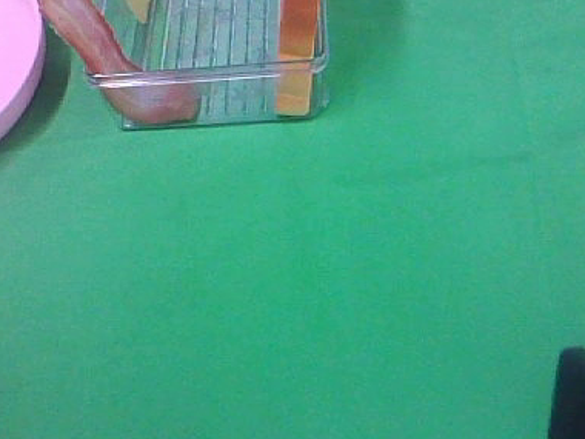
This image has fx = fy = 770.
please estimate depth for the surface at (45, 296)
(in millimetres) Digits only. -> 379
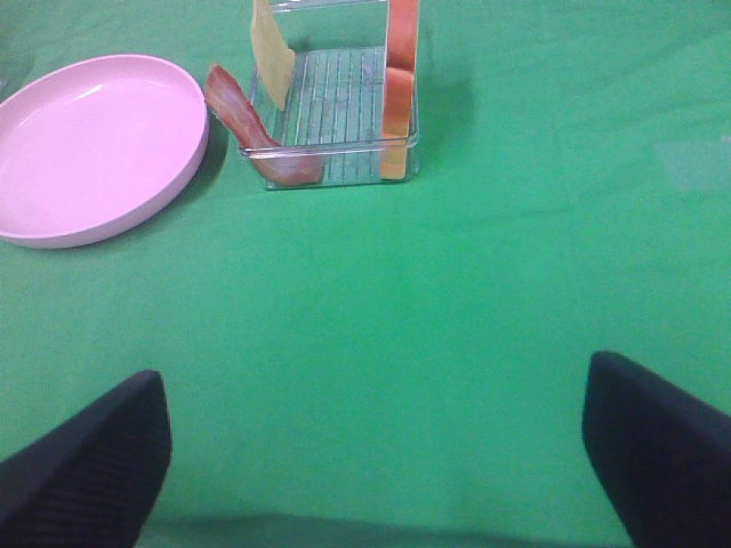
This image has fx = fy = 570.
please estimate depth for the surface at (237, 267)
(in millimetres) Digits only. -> 402
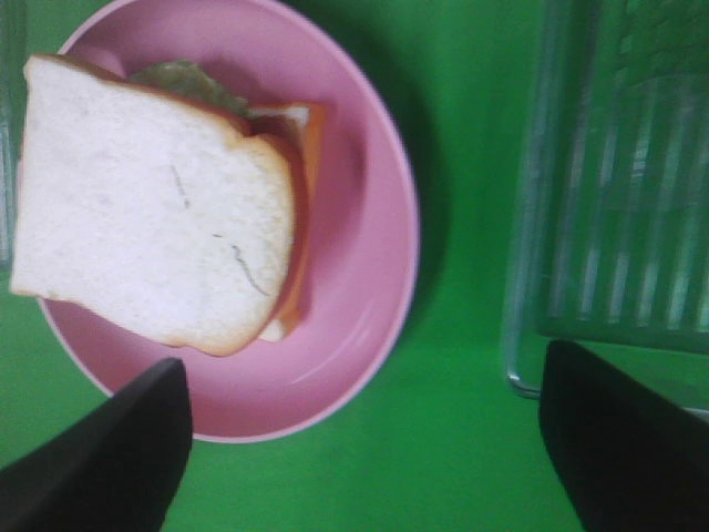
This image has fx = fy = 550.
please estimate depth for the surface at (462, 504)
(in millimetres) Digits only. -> 274
